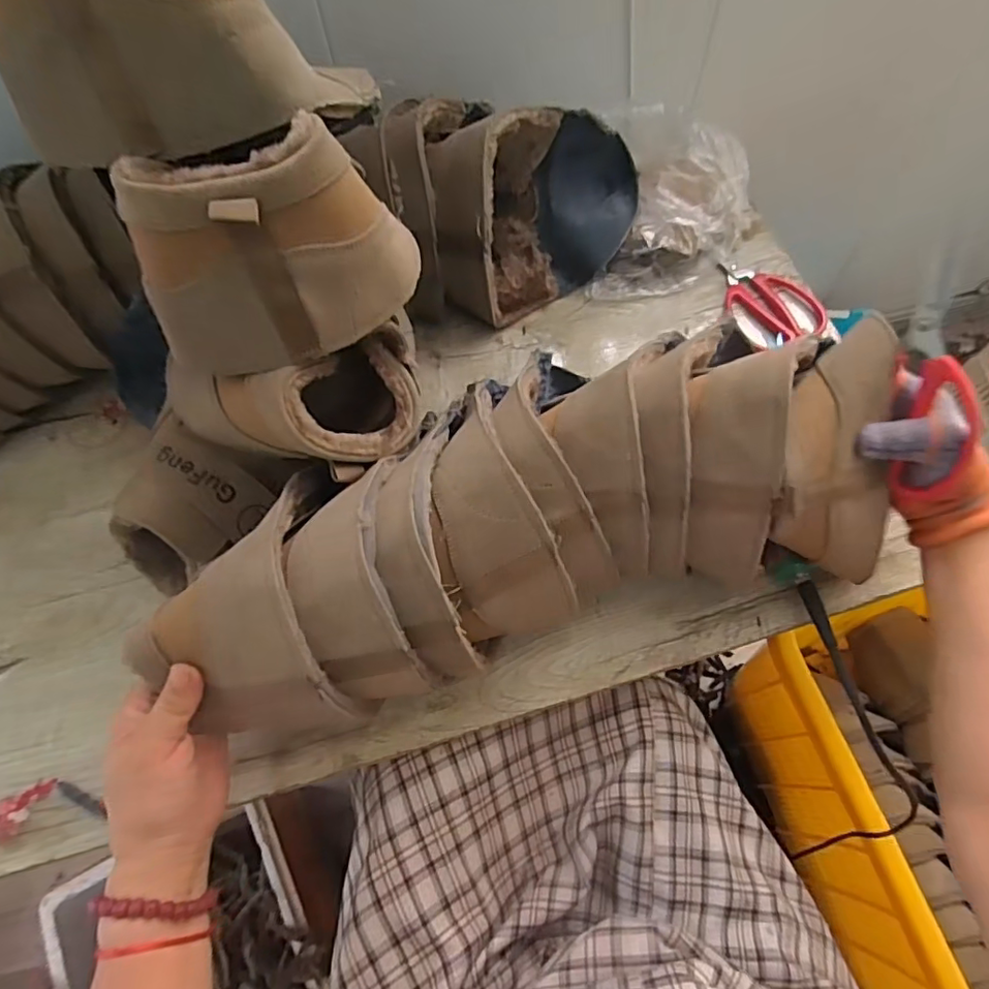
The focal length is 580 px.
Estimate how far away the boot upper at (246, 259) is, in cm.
32.0
